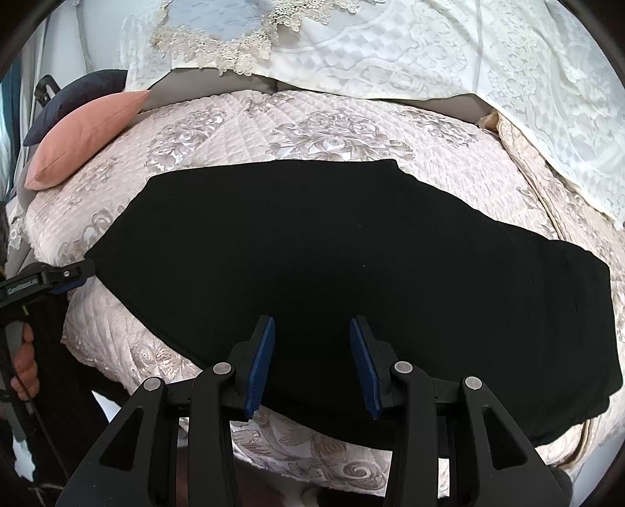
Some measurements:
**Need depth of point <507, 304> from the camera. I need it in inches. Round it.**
5 in

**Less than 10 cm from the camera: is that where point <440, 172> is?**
no

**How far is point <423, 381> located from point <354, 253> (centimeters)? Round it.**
11 cm

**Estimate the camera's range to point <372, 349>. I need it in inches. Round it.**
3 in

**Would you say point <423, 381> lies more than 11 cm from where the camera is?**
no

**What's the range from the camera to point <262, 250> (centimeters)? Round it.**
17 cm

